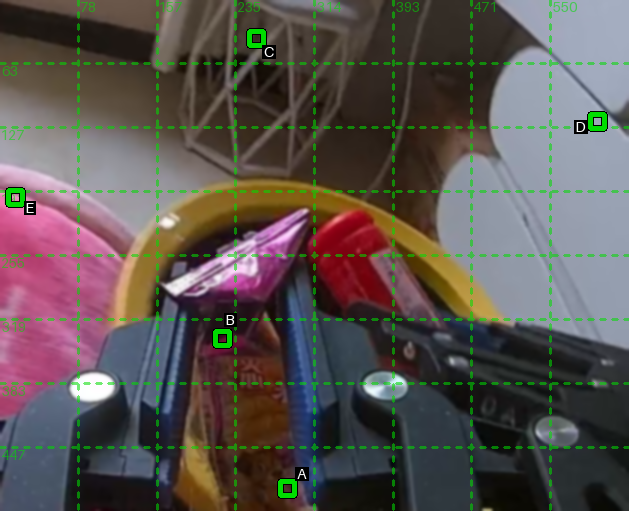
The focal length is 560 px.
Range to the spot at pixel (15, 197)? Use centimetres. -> 33.6 cm
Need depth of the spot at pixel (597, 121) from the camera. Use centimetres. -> 60.4 cm
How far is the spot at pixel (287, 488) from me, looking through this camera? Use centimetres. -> 11.4 cm
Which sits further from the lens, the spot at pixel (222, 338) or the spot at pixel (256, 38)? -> the spot at pixel (256, 38)
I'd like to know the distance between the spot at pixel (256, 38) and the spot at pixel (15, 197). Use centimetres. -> 91.1 cm
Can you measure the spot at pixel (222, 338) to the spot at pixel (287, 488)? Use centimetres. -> 3.6 cm
